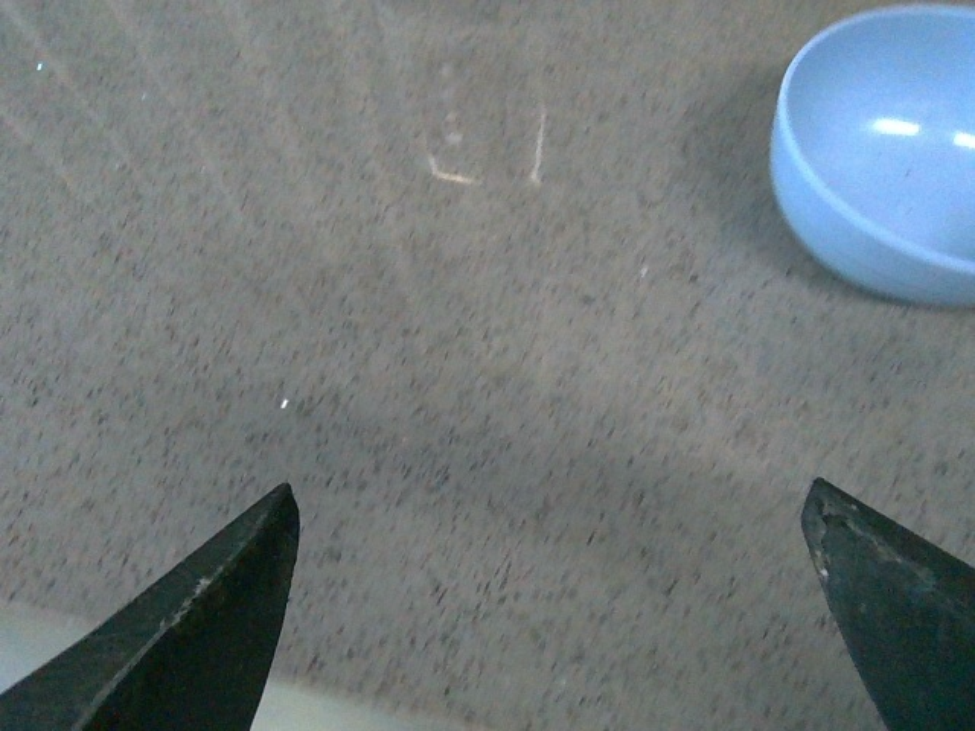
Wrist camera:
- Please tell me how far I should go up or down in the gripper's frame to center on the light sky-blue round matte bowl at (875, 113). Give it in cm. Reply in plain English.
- You need 3.5 cm up.
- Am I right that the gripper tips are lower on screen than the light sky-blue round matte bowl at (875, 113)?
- Yes.
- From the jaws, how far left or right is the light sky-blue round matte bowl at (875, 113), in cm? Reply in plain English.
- About 16.8 cm to the right, I think.
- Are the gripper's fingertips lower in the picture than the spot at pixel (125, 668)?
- No.
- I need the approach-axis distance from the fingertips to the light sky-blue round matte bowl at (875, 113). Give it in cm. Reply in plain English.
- Looks like 21.9 cm.
